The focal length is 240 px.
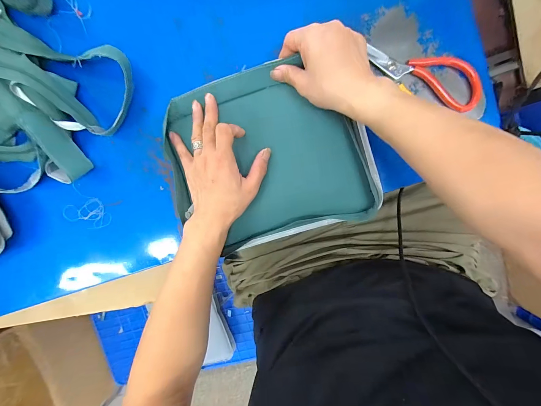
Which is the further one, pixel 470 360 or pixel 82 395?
pixel 82 395

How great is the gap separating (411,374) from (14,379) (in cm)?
92.2

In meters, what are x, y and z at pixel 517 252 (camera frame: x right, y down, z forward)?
(0.223, 0.045, 0.218)

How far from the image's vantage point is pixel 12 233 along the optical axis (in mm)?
417

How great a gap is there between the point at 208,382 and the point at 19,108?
50.88 inches

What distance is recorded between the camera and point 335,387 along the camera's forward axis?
0.704ft

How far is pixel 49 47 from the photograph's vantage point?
1.230 ft

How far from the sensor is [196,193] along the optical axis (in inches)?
13.66

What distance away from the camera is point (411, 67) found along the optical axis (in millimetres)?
326

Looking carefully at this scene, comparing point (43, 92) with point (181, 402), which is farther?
point (43, 92)

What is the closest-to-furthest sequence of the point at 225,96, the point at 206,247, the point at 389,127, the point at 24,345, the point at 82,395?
the point at 389,127 < the point at 206,247 < the point at 225,96 < the point at 24,345 < the point at 82,395

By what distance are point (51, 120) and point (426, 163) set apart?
50.1cm

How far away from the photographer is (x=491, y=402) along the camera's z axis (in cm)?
17.0

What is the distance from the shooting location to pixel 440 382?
0.630 ft

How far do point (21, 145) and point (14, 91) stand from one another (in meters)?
0.092

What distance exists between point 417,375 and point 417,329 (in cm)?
5.4

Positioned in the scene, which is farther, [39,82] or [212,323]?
[212,323]

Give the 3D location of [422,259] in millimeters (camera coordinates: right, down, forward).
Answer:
(250, 92, 399)

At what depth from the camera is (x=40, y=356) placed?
0.681 m

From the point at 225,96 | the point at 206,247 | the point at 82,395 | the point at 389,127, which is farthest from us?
the point at 82,395

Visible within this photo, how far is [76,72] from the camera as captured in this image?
38.2cm

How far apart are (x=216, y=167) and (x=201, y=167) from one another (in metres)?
0.026

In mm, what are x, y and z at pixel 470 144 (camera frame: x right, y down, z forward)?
(182, -53, 220)
